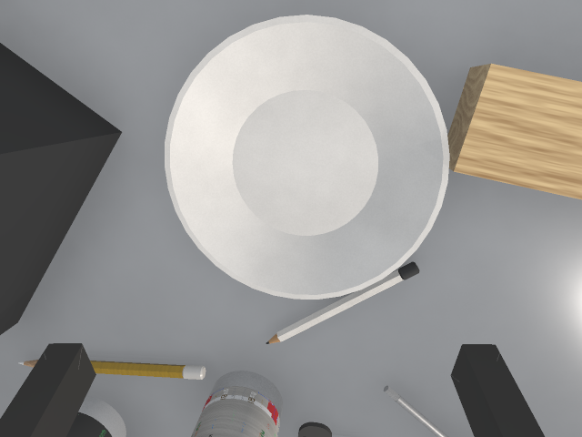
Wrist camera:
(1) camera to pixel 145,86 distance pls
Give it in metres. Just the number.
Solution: 0.21
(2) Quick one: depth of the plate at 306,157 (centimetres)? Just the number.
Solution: 21
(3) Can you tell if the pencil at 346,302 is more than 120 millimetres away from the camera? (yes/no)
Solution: Yes.
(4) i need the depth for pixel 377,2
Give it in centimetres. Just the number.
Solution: 19
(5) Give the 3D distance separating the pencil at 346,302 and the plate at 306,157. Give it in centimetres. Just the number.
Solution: 9
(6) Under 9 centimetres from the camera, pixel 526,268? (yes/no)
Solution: No.
